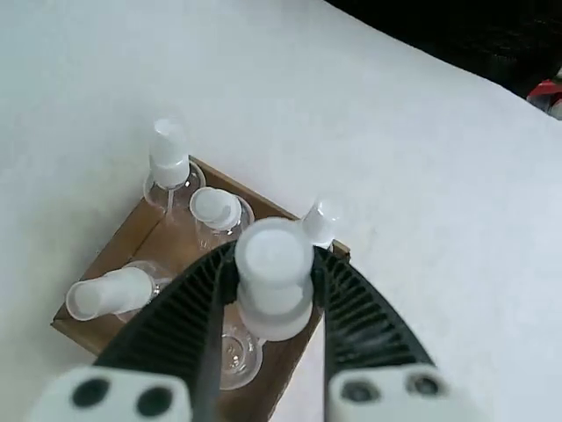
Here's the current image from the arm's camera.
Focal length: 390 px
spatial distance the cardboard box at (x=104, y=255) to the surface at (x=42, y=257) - 5.7 cm.
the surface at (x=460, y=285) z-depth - 36.0 cm.
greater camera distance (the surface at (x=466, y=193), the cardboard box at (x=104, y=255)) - The surface at (x=466, y=193).
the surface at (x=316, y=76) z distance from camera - 42.9 cm.
